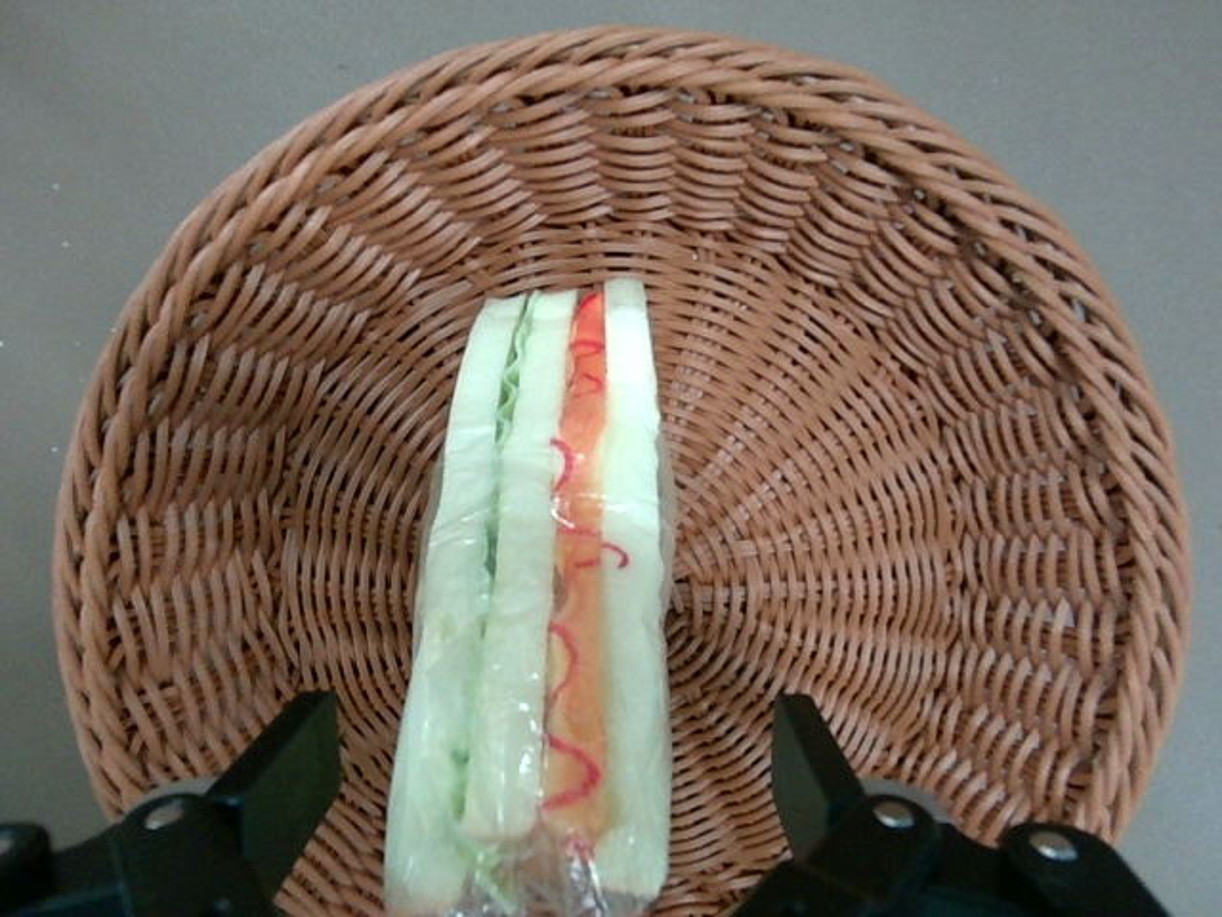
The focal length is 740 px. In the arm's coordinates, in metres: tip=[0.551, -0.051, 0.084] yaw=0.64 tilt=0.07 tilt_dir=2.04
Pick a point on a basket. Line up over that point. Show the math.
Basket: pixel (930, 514)
Where the gripper would land: (561, 705)
Offset right in the picture ≈ 0.110 m
Offset up in the picture ≈ 0.031 m
Picture right, in the arm's axes = (cos(yaw), sin(yaw)) = (cos(0.64), sin(0.64)) = (0.802, 0.597)
Picture up, in the arm's axes = (-sin(yaw), cos(yaw)) = (-0.597, 0.802)
Move = offset right × picture right + offset up × picture up = 0.110 × (0.802, 0.597) + 0.031 × (-0.597, 0.802) = (0.070, 0.091) m
Goal = tip + move = (0.551, -0.051) + (0.070, 0.091) = (0.621, 0.040) m
Length of the move = √(0.070² + 0.091²) = 0.115 m
Lined up already (within 0.02 m)? 0.115 ≥ 0.02, so no
